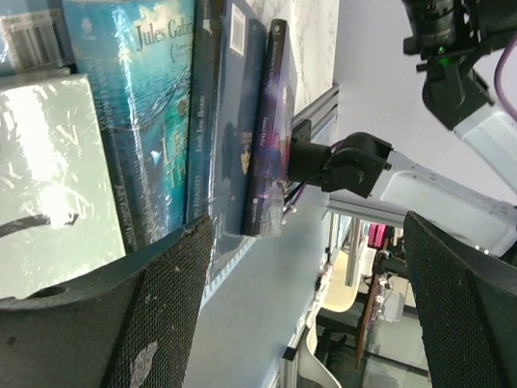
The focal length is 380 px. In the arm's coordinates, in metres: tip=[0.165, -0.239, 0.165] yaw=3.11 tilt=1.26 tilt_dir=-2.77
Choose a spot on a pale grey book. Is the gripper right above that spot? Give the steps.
Pale grey book: at (57, 218)
Going straight down, the gripper lands at: (76, 168)
Gap right in the picture ≈ -0.015 m
Gap up in the picture ≈ -0.019 m
Picture right, in the arm's axes = (cos(yaw), sin(yaw)) = (cos(3.11), sin(3.11)) = (-1.000, 0.032)
Picture up, in the arm's axes = (-sin(yaw), cos(yaw)) = (-0.032, -1.000)
Move = gap right × picture right + gap up × picture up = -0.015 × (-1.000, 0.032) + (-0.019) × (-0.032, -1.000) = (0.016, 0.019) m
New position = tip + move = (0.165, -0.239) + (0.016, 0.019) = (0.181, -0.220) m
Distance to move = √(0.016² + 0.019²) = 0.025 m
Lined up (within 0.02 m)? 0.025 ≥ 0.02, so no
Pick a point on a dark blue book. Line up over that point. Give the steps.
Dark blue book: at (262, 220)
Going straight down, the gripper lands at: (76, 168)
Gap right in the picture ≈ 0.139 m
Gap up in the picture ≈ -0.123 m
Picture right, in the arm's axes = (cos(yaw), sin(yaw)) = (cos(3.11), sin(3.11)) = (-1.000, 0.032)
Picture up, in the arm's axes = (-sin(yaw), cos(yaw)) = (-0.032, -1.000)
Move = gap right × picture right + gap up × picture up = 0.139 × (-1.000, 0.032) + (-0.123) × (-0.032, -1.000) = (-0.135, 0.127) m
New position = tip + move = (0.165, -0.239) + (-0.135, 0.127) = (0.030, -0.112) m
Distance to move = √((-0.135)² + 0.127²) = 0.185 m
Lined up to begin with (within 0.02 m)? 0.185 ≥ 0.02, so no
